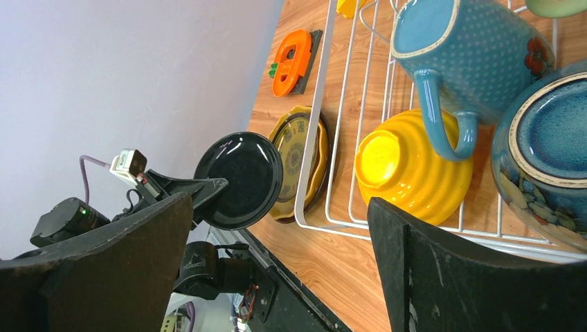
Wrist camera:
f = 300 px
What's the approach-axis offset to the yellow plate seen at (288, 135) from the fingertips? [mm]
=> 299
how far sideways is the blue mug seen at (471, 53) from the tool tip
[mm]
=> 120 right
If the gripper were to line up with the yellow bowl seen at (421, 181), would it shift left or right?
=> right
how far from the dark plate seen at (241, 159) are the gripper tips right now
[mm]
=> 320
From the camera, how far is the yellow bowl seen at (421, 181)? [mm]
=> 250
